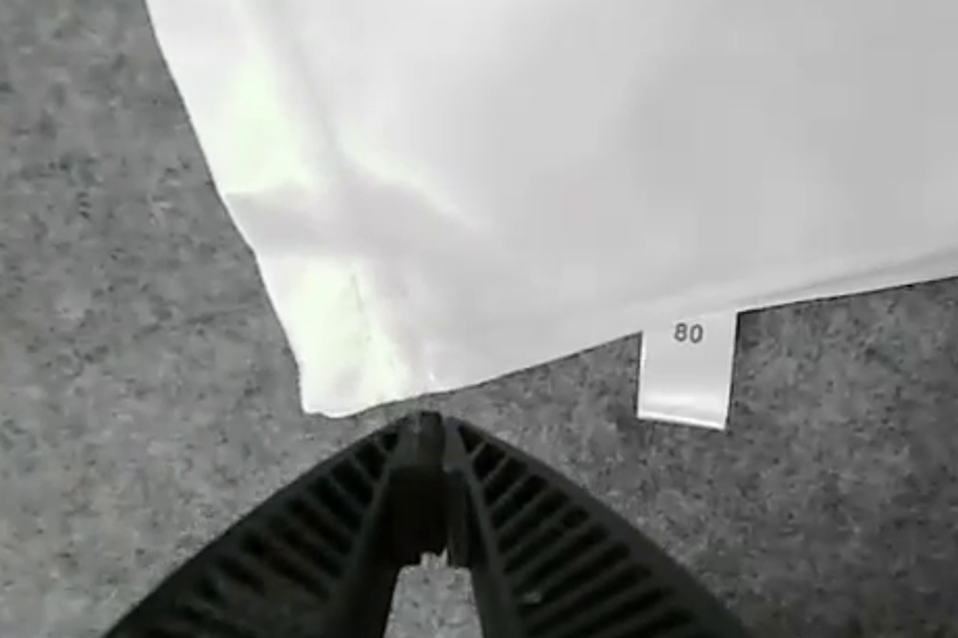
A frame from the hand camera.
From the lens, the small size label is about 157 millimeters away.
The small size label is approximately 15 millimeters in width.
